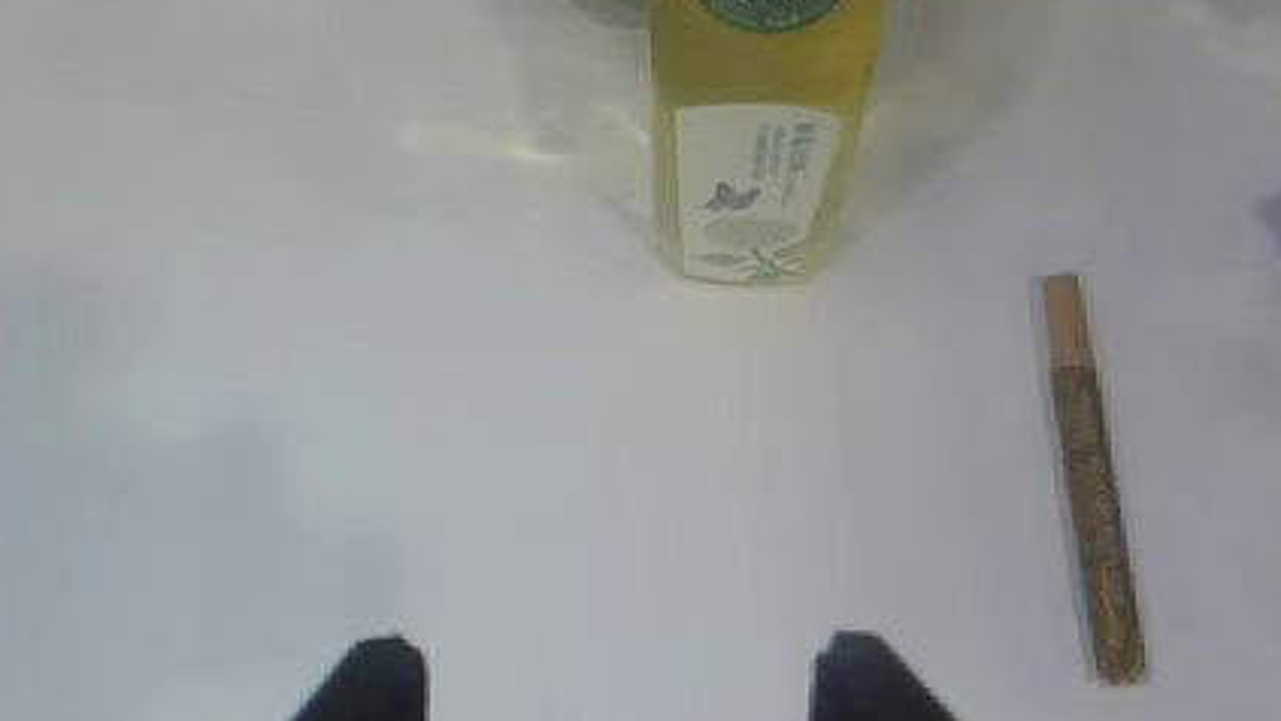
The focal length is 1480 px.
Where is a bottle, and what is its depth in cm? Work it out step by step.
Pixel: (764, 19)
Edges: (652, 9), (882, 9)
Apparent span = 882 - 652 = 230 px
Real span ~ 5.8 cm
Depth = focal length * real span / apparent span = 1480 * 5.8 / 230 = 37.3 cm
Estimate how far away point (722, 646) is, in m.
0.457
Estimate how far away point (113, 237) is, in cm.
51.7
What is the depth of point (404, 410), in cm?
48.9
